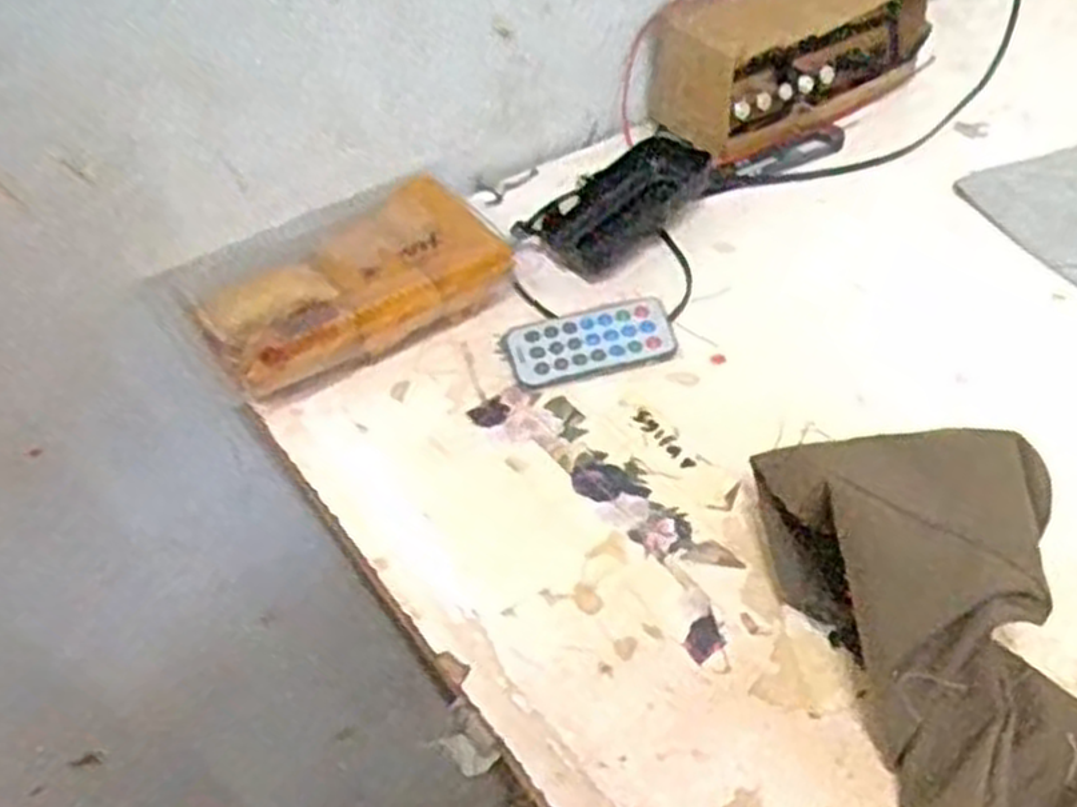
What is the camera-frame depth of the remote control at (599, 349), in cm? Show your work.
Edge pixels: (506, 362), (671, 324)
Physical span across the line of sight ~ 8.7 cm
Span in pixels = sqrt((671 - 506)**2 + (362 - 324)**2) = 169 px
Focal length ~ 1050 px
Depth = focal length * physical span / span in pixels = 1050 * 8.7 / 169 = 54.1 cm
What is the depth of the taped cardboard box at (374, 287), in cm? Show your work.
Edge pixels: (226, 372), (488, 222)
Physical span across the line of sight ~ 15.7 cm
Span in pixels = sqrt((488 - 226)**2 + (372 - 222)**2) = 302 px
Depth = focal length * physical span / span in pixels = 1050 * 15.7 / 302 = 54.6 cm
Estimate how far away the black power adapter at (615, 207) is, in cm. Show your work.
Edge pixels: (552, 259), (701, 149)
Physical span across the line of sight ~ 10.7 cm
Span in pixels = sqrt((701 - 552)**2 + (259 - 149)**2) = 185 px
Depth = focal length * physical span / span in pixels = 1050 * 10.7 / 185 = 60.7 cm
